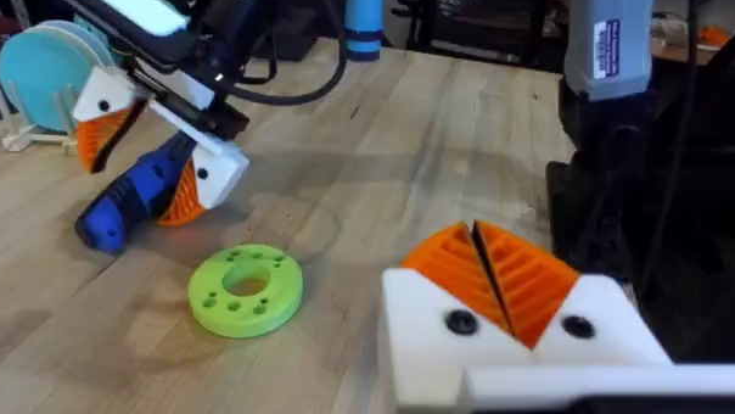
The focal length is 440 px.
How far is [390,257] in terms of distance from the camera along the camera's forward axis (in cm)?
41.6

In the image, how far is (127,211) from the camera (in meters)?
0.39

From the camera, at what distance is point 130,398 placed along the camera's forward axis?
289 mm

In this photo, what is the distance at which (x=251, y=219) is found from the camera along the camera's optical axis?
0.45m

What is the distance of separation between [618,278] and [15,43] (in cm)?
68.1

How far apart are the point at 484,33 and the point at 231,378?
71.66 inches

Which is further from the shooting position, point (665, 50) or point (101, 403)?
point (665, 50)

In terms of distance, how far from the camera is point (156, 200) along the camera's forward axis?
410 millimetres

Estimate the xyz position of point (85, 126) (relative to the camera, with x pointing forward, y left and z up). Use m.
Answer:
(0.397, 0.253, 0.073)

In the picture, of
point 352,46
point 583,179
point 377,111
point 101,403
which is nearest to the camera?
point 101,403

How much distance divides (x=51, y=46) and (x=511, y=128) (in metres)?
0.60

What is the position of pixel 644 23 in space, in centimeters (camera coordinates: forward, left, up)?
(36.0, -22.4, 14.8)

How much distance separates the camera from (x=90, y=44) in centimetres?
52.3

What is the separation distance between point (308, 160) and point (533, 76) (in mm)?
536

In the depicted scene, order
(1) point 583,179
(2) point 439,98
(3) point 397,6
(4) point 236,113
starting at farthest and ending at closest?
(3) point 397,6 → (2) point 439,98 → (1) point 583,179 → (4) point 236,113

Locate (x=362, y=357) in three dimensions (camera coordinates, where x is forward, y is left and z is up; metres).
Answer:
(0.327, 0.004, -0.111)

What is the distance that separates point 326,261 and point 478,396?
32.7 cm

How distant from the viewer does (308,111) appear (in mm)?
662

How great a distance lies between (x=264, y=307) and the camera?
1.103ft

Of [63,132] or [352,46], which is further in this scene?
[352,46]

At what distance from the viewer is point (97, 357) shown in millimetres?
312

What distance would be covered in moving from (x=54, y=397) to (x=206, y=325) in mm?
100

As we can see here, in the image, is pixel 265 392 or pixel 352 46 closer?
pixel 265 392
